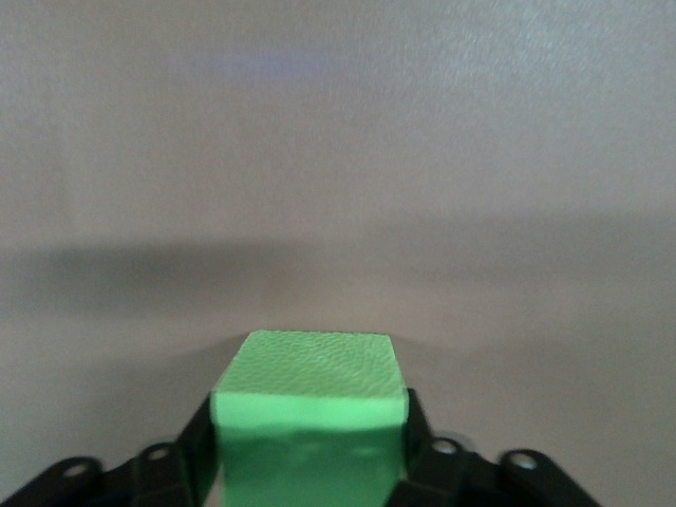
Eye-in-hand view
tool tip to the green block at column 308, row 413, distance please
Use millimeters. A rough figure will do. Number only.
40
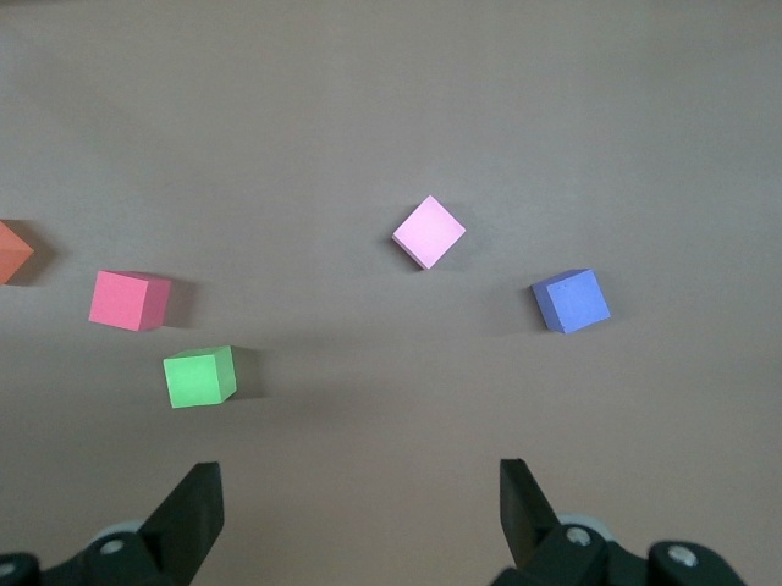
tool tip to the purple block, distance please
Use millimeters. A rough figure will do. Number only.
442
